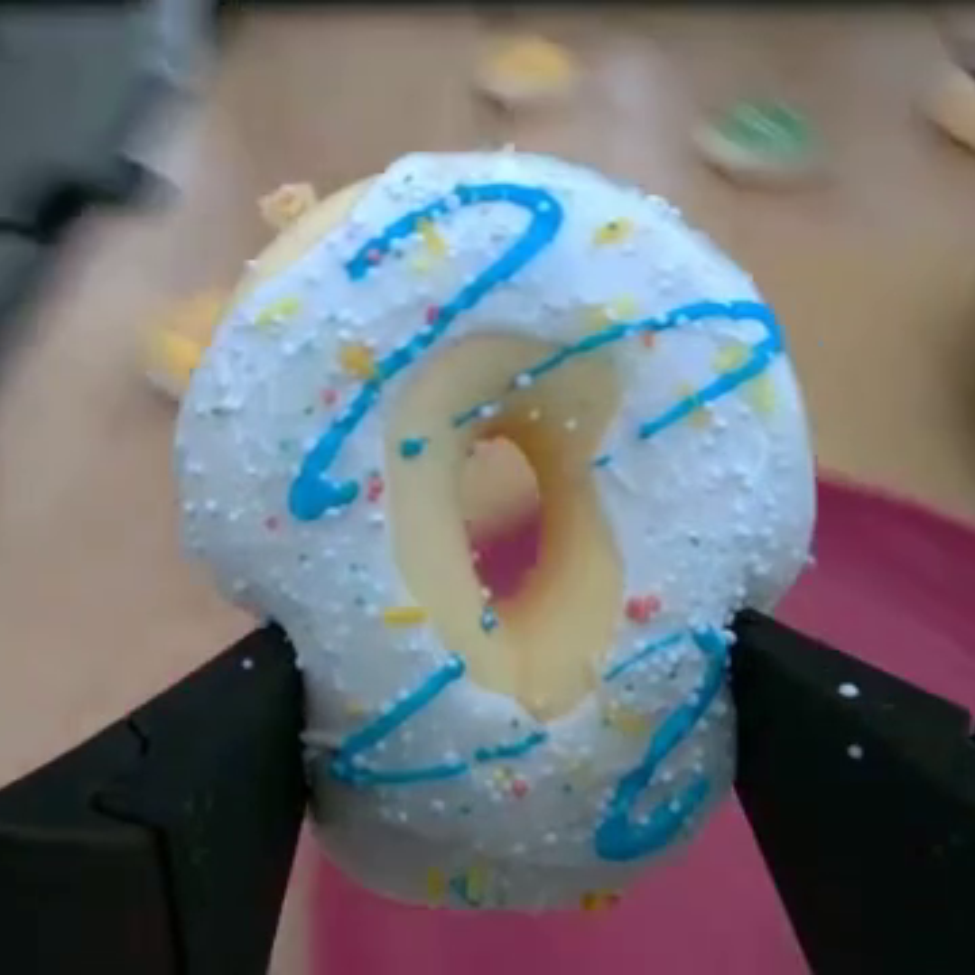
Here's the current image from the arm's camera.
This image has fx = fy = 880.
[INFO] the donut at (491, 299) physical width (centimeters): 5.8
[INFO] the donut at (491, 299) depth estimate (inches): 3.4
